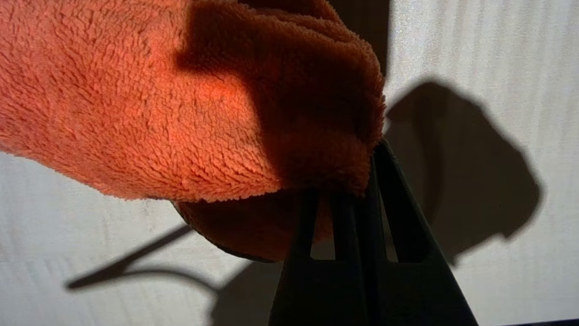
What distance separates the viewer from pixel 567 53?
175mm

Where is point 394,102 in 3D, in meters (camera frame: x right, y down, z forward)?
(0.048, -0.028, 0.180)

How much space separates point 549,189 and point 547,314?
0.08 meters

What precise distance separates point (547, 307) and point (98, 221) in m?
0.25

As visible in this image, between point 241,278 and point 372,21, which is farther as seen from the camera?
point 241,278

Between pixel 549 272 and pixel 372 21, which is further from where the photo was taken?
pixel 549 272

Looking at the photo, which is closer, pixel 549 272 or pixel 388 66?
pixel 388 66

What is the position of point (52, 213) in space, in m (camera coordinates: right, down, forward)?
(-0.113, 0.024, 0.199)

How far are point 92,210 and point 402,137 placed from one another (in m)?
0.15

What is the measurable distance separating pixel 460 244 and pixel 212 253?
128 millimetres

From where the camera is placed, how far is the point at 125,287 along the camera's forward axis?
0.21 m

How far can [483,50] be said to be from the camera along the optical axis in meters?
0.17

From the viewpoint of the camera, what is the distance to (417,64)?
175 millimetres

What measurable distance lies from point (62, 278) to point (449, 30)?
22.3 cm

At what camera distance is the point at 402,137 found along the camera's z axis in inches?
7.33

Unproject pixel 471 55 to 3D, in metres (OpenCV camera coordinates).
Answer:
(0.082, -0.048, 0.175)

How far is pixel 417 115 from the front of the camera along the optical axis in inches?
7.19

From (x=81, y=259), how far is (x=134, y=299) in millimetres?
34

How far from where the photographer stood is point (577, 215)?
0.20 meters

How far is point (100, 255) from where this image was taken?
0.682 feet

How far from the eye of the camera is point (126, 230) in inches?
7.99
